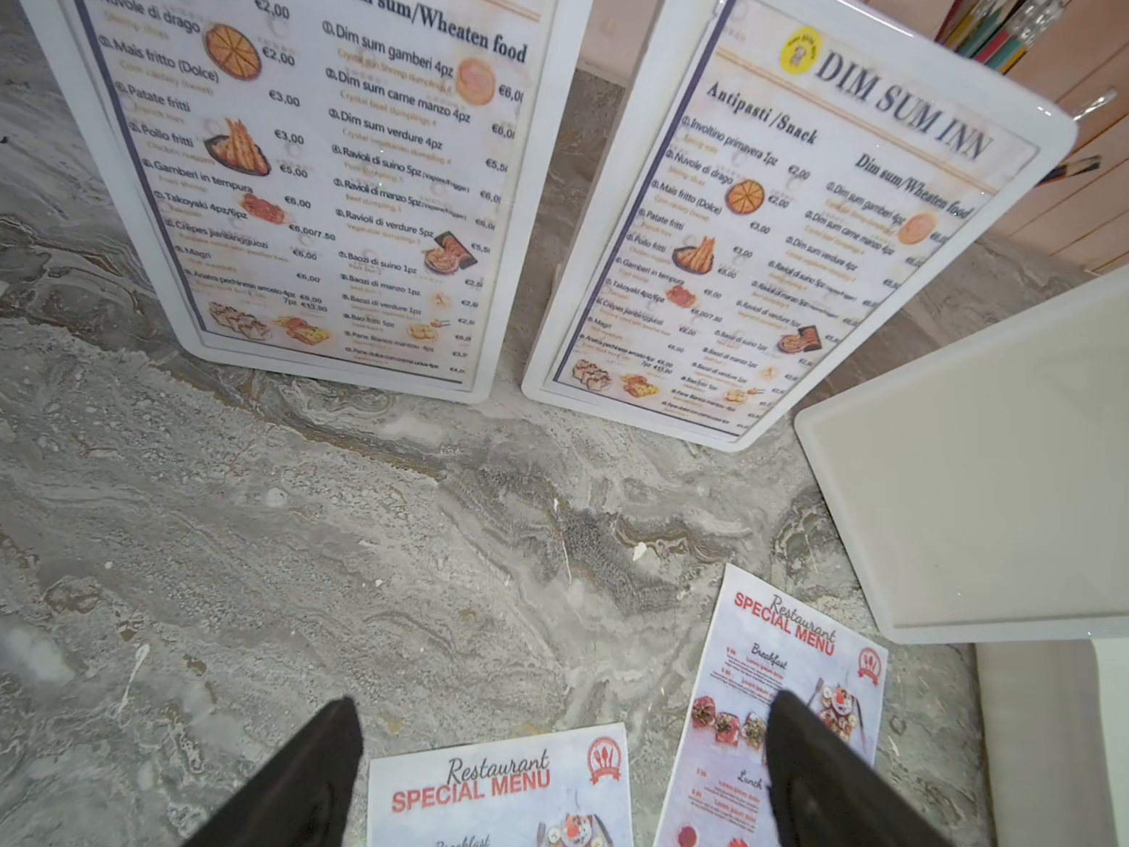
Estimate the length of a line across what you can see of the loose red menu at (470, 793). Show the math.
Actual size ≈ 13.9 cm
Edge pixels: (368, 793), (629, 793)
Apparent size = 629 - 368 = 261 px
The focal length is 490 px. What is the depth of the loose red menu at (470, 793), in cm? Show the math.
Depth = focal length * actual size / apparent size = 490 * 13.9 / 261 = 26.1 cm
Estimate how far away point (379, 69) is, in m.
0.162
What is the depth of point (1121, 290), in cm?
22.8
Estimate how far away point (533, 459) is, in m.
0.308
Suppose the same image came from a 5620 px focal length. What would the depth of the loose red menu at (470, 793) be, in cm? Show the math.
Depth = focal length * actual size / apparent size = 5620 * 13.9 / 261 = 299.3 cm
